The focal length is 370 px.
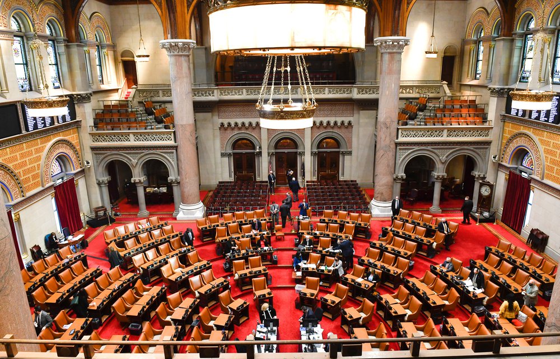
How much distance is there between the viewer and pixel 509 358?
414 centimetres

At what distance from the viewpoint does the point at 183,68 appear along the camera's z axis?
1559 centimetres

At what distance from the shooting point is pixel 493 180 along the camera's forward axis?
57.2 feet

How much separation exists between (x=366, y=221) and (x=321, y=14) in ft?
46.8

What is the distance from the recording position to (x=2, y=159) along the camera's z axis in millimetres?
12281

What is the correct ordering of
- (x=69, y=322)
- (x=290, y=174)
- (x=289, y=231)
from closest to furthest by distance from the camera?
1. (x=69, y=322)
2. (x=289, y=231)
3. (x=290, y=174)

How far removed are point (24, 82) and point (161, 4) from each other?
234 inches

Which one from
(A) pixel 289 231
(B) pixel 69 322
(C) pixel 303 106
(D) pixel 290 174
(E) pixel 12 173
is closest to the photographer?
(C) pixel 303 106

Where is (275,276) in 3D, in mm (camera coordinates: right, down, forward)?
(-166, 3361, 13008)

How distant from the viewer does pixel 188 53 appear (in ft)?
50.9

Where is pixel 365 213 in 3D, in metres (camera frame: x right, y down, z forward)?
(3.96, 1.56, 17.22)

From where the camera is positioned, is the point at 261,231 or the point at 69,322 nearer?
the point at 69,322

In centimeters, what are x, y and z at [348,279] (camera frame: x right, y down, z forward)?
(214, 310, 1166)

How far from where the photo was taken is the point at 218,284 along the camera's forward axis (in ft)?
37.4

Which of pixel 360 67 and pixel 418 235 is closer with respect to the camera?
pixel 418 235

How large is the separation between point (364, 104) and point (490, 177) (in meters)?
7.30

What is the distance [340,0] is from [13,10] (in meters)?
15.6

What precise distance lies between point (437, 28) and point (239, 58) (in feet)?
37.6

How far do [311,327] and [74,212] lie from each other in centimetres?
1215

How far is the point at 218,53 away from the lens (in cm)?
211

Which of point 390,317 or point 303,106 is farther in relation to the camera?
point 390,317

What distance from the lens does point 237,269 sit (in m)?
12.5

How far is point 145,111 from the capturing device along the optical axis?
20.0 m
